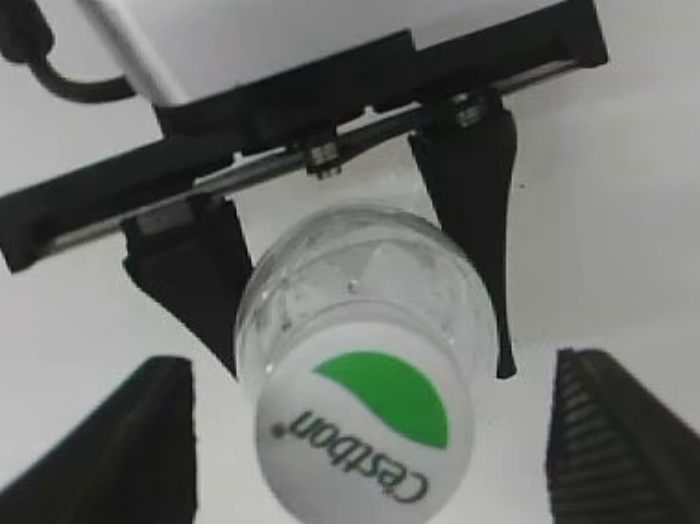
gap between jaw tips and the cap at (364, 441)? 1.1cm
